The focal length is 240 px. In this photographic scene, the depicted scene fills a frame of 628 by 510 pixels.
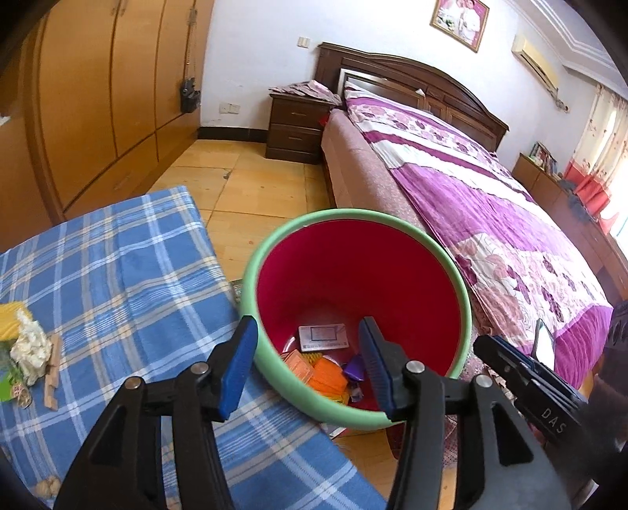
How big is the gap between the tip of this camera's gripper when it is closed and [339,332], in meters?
0.33

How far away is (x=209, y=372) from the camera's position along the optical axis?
7.4 cm

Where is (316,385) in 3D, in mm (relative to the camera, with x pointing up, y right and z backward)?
(-196, 9, -339)

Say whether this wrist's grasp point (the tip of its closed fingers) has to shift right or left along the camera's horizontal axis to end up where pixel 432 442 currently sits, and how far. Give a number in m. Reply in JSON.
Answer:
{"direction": "right", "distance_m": 0.032}

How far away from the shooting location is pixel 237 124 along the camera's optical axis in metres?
1.79

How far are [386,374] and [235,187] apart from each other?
4.789 feet

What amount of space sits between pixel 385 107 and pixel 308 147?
65.5 cm

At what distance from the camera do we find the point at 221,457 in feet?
0.39

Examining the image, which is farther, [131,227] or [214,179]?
[214,179]

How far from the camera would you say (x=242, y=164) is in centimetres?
158.5

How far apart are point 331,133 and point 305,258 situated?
4.267 ft

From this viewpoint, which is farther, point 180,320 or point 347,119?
point 347,119

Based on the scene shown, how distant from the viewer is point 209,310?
0.20 metres

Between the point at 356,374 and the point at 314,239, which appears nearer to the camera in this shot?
the point at 314,239

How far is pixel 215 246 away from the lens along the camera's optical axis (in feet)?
3.35

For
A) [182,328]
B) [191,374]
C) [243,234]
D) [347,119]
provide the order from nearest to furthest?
[191,374] → [182,328] → [243,234] → [347,119]

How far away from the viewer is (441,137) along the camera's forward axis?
143.9 centimetres

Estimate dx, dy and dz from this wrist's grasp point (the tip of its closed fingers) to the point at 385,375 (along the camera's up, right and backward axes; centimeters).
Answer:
(-0.7, 2.7, 5.4)

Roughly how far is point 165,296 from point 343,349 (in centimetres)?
32.3

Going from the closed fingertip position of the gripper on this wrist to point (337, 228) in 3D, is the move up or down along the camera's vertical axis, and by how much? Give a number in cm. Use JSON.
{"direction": "up", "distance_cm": 7.4}

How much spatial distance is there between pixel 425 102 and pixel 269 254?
2161 millimetres

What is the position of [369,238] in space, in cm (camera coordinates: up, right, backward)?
(2.8, 7.8, -31.4)

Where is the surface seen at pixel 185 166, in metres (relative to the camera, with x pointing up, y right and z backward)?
(0.655, -0.889, -1.451)

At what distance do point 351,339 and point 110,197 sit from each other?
3.680 ft

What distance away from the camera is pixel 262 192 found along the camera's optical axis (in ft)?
4.50

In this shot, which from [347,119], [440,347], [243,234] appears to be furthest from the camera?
[347,119]

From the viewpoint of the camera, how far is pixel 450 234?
1.658ft
